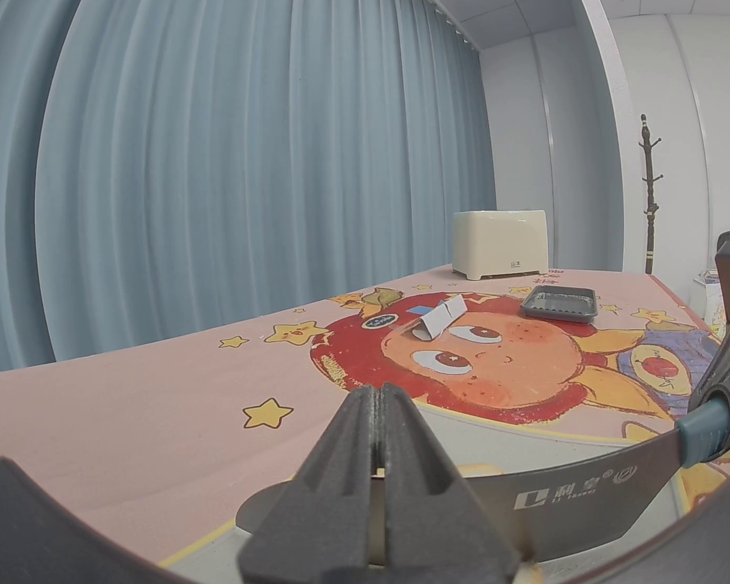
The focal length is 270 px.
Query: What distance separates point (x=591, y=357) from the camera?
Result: approx. 22.1 centimeters
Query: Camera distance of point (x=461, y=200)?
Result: approx. 196.2 centimeters
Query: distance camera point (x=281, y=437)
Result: approx. 16.8 centimeters
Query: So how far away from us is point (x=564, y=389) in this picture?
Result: approx. 18.6 centimeters
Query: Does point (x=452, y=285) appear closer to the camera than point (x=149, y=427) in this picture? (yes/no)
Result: no
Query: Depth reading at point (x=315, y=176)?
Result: approx. 104.1 centimeters
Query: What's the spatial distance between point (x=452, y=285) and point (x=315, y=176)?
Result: approx. 76.5 centimeters
